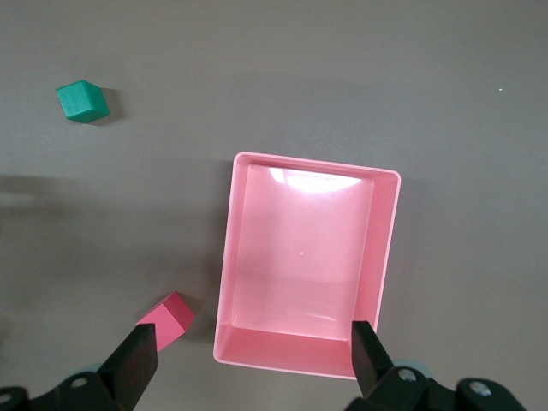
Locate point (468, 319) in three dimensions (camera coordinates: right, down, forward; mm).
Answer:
(345, 202, 587)

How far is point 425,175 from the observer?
22.20 inches

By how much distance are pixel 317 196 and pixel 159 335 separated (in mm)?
347

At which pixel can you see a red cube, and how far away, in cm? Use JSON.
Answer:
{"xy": [169, 317], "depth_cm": 53.4}

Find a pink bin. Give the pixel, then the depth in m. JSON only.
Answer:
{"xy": [232, 256], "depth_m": 0.537}

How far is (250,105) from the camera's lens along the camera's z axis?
559mm

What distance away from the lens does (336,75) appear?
55.1 cm

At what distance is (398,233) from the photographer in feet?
1.885

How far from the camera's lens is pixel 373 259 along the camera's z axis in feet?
1.720

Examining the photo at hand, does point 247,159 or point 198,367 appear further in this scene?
point 198,367

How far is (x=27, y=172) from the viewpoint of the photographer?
1.898 ft

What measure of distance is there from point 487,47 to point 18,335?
96.9 centimetres

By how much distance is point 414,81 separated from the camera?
549 mm

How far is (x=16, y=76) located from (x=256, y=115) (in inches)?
16.40

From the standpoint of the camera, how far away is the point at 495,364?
0.594 meters

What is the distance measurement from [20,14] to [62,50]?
85 mm

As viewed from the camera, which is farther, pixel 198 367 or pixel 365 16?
pixel 198 367

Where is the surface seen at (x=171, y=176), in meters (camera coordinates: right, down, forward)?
(-0.181, -0.052, 0.574)
